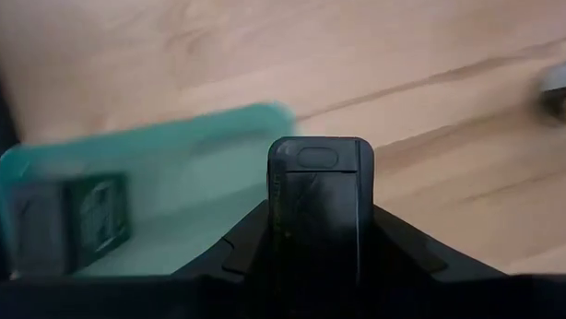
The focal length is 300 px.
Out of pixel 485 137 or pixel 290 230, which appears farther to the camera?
pixel 485 137

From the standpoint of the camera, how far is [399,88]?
0.273 meters

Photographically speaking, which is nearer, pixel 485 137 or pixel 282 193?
pixel 282 193

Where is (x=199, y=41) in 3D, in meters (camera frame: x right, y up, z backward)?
(-0.072, 0.101, -0.256)

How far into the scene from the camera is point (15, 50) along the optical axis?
0.799 feet

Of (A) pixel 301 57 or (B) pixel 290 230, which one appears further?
(A) pixel 301 57

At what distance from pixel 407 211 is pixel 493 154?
0.330ft

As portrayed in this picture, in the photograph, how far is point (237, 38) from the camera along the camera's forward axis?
0.850 ft

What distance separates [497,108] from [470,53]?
0.192 ft

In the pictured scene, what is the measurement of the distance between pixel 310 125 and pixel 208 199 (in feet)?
0.359

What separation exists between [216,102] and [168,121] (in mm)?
44

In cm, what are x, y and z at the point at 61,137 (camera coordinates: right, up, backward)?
(-18.7, 1.8, -25.0)

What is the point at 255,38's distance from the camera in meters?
0.260

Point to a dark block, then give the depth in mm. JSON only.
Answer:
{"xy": [319, 214], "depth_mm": 83}

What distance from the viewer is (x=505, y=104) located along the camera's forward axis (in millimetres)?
282

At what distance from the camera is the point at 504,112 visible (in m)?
0.282

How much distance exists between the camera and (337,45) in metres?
0.267

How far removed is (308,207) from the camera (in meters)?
0.084
